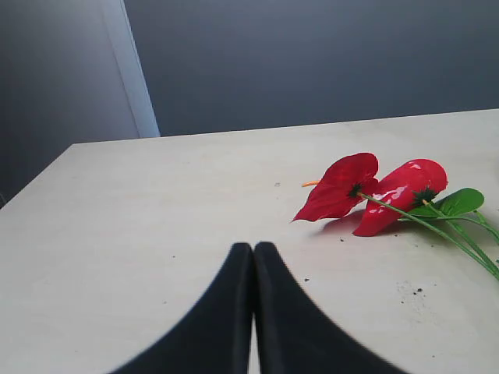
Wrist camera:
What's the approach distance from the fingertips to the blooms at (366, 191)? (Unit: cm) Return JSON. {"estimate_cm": 28.8}
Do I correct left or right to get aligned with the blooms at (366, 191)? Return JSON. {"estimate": "right"}
